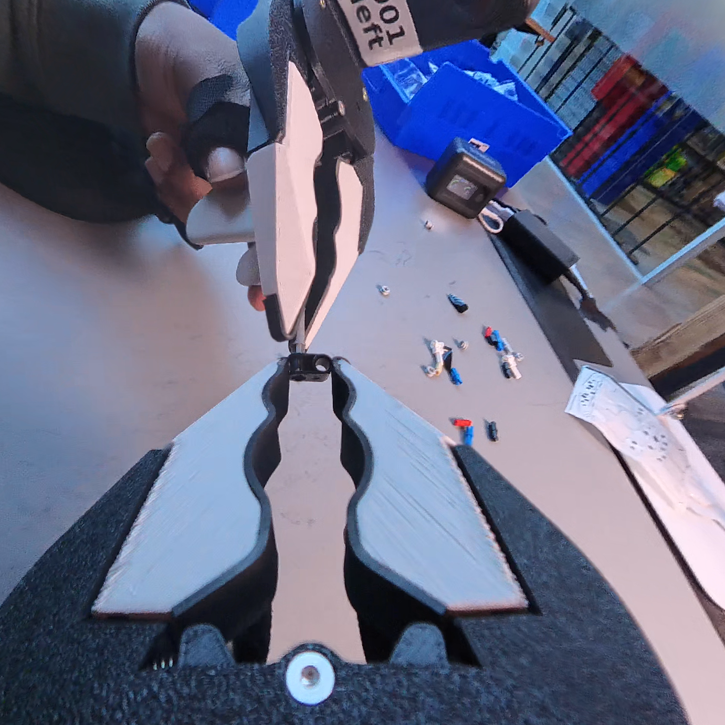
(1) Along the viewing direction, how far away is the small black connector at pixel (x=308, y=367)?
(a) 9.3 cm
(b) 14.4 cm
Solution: b
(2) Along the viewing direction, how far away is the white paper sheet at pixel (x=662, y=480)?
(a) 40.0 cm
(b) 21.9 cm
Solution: a
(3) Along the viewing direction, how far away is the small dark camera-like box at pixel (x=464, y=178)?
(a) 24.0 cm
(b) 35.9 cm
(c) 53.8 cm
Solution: c
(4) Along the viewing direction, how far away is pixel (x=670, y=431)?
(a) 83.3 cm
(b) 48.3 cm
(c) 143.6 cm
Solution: b
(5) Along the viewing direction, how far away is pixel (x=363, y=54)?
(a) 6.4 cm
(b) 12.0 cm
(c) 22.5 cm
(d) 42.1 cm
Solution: c
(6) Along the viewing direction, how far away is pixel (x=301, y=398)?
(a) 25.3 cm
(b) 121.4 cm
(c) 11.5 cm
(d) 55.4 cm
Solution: a
